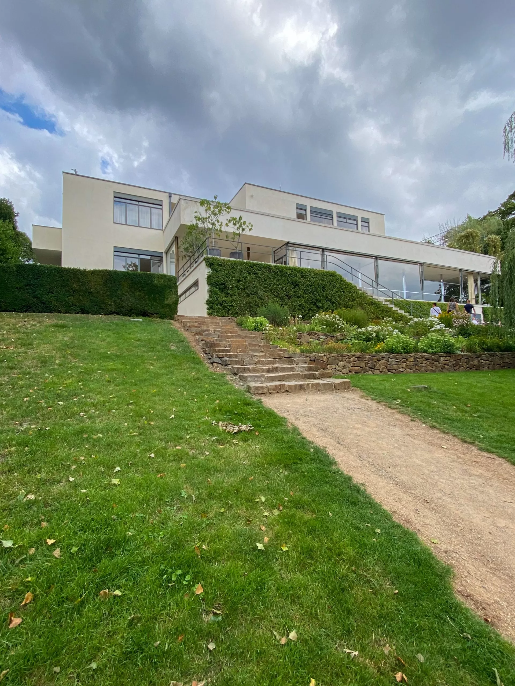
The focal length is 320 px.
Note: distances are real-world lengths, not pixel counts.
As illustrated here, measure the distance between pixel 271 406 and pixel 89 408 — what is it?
2.87 m

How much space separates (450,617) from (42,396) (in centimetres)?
526

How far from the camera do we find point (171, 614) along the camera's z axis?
5.74 feet

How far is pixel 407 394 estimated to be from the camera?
7012mm

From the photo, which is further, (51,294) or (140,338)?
(51,294)

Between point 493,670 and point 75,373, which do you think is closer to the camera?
point 493,670

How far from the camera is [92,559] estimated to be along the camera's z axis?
204 centimetres

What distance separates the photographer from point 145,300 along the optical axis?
1230cm

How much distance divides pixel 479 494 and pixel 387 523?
1.37 meters

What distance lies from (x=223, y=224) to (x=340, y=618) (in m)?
16.3

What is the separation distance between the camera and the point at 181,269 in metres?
18.8

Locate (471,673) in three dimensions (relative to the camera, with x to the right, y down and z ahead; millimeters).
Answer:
(1046, 1619, 1570)

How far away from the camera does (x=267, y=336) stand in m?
10.5

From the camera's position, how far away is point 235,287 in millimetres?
14039

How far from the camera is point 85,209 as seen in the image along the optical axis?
19.5 metres

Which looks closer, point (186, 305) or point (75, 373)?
point (75, 373)

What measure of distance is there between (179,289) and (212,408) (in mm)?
14687

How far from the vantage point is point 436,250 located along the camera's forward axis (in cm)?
2241

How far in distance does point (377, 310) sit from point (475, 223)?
2242 cm

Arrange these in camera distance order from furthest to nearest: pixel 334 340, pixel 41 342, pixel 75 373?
1. pixel 334 340
2. pixel 41 342
3. pixel 75 373

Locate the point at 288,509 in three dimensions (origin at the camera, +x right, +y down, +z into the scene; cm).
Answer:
(26, 142, 274)

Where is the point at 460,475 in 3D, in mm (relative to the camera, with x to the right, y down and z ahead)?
(2352, 1534, 3723)

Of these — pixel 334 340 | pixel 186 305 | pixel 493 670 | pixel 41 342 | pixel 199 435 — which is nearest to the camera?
pixel 493 670
